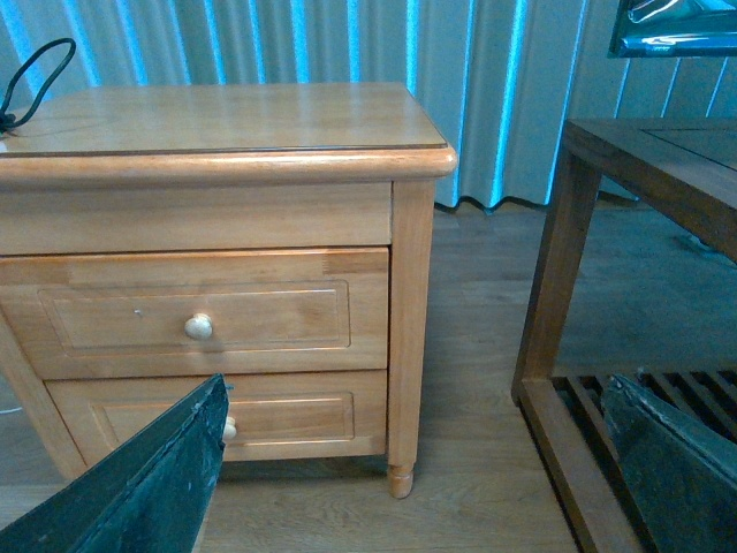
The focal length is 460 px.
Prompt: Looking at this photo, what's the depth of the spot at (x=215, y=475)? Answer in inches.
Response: The scene depth at the spot at (x=215, y=475) is 3.6 inches.

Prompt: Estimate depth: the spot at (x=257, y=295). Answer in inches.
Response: In this image, the depth of the spot at (x=257, y=295) is roughly 17.3 inches.

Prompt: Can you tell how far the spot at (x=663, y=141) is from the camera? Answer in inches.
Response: The estimated depth of the spot at (x=663, y=141) from the camera is 19.1 inches.

